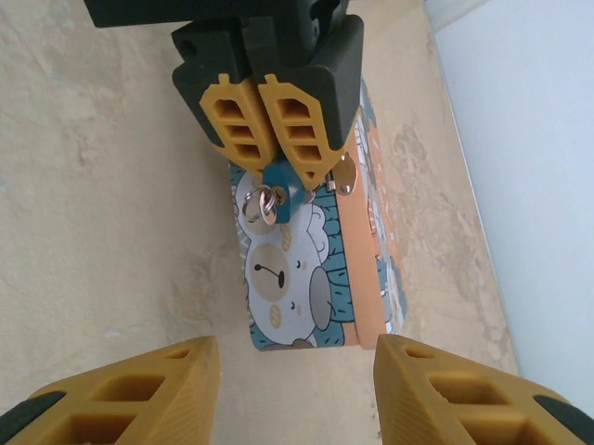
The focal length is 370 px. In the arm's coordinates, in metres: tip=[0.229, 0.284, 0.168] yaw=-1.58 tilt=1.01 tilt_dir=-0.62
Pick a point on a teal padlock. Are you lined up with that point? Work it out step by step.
Teal padlock: pixel (278, 199)
Going straight down, the gripper lands at: (115, 339)
Gap right in the picture ≈ 0.020 m
Gap up in the picture ≈ 0.056 m
Picture right, in the arm's axes = (cos(yaw), sin(yaw)) = (cos(-1.58), sin(-1.58)) = (-0.009, -1.000)
Picture up, in the arm's axes = (-sin(yaw), cos(yaw)) = (1.000, -0.009)
Move = gap right × picture right + gap up × picture up = 0.020 × (-0.009, -1.000) + 0.056 × (1.000, -0.009) = (0.056, -0.021) m
Target = tip + move = (0.229, 0.284) + (0.056, -0.021) = (0.285, 0.263) m
Length of the move = √(0.056² + (-0.021)²) = 0.060 m
Lined up (within 0.02 m)? 0.060 ≥ 0.02, so no
